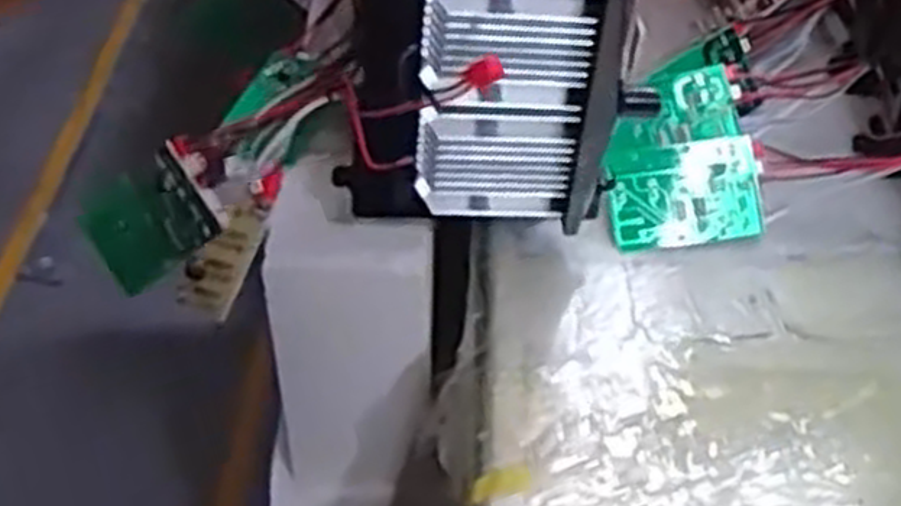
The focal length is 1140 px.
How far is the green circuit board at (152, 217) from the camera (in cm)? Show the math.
Endpoints: (91, 246), (205, 159)
Actual span ≈ 7.8 cm
Span in the image = √((205 - 91)² + (246 - 159)²) = 143 px
Depth = focal length × actual span / span in the image = 1140 × 7.8 / 143 = 62.2 cm
